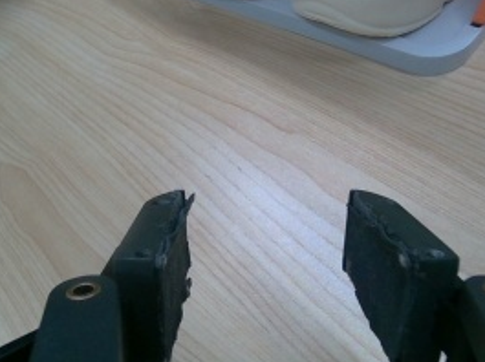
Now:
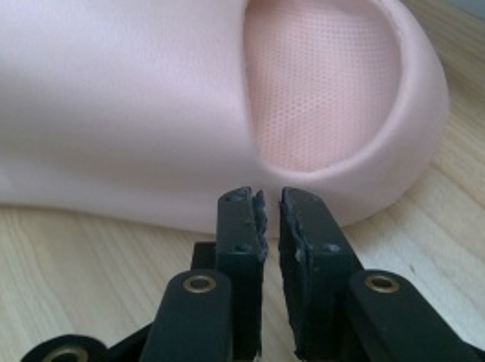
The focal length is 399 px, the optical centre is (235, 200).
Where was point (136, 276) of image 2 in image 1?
[78, 211]
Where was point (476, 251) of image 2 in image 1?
[274, 151]
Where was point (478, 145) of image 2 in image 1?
[276, 96]
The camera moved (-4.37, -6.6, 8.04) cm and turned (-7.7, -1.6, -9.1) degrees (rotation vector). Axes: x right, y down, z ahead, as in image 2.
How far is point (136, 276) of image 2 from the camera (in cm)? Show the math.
Same point in image 1: (78, 211)
Lens distortion: small
Without the rotation = (78, 211) rotated by (7.7, 1.6, 9.1) degrees = (94, 133)
Disparity in y = 133 − 276 = -143 px
Pixels from centre = 133 − 200 = -67 px
Depth = (focal length × move down − pixels from centre × move ahead) ÷ disparity = (399 × (-6.6) − (-67) × 8.04) ÷ (-143) = (-2633.4 − (-538.68)) ÷ (-143) = -2094.72 ÷ (-143) = 14.6 cm
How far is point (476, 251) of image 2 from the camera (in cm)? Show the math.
Same point in image 1: (274, 151)
Lens distortion: small
Without the rotation = (274, 151) rotated by (7.7, 1.6, 9.1) degrees = (298, 103)
Disparity in x = 298 − 476 = -178 px
Pixels from centre = 298 − 235 = 63 px
Depth = (focal length × move right − pixels from centre × move ahead) ÷ disparity = (399 × (-4.37) − 63 × 8.04) ÷ (-178) = (-1743.63 − 506.52) ÷ (-178) = -2250.15 ÷ (-178) = 12.6 cm
